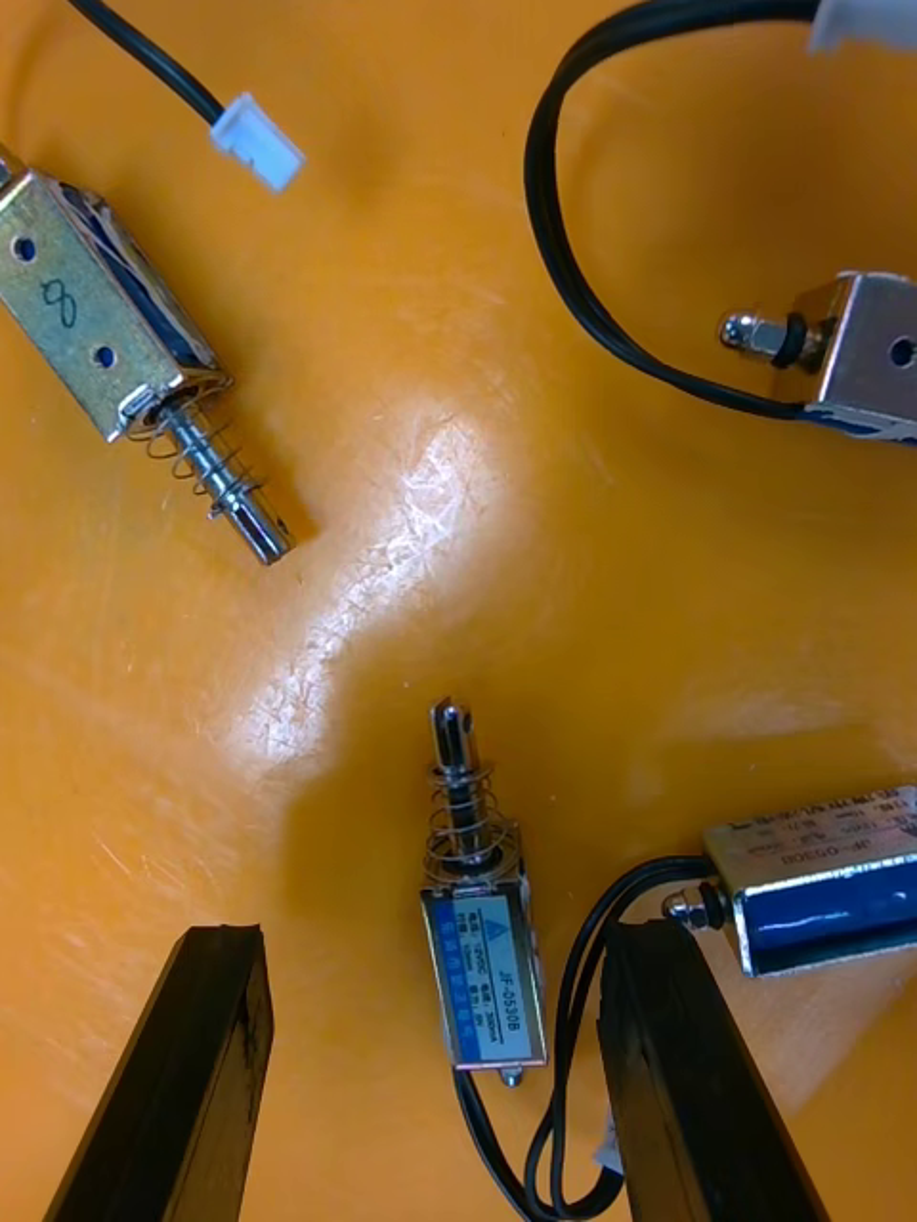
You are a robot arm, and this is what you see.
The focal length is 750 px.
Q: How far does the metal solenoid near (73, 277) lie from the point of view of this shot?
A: roughly 3.4 inches
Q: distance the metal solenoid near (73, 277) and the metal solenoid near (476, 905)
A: roughly 3.6 inches
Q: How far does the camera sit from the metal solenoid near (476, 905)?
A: roughly 3.9 inches
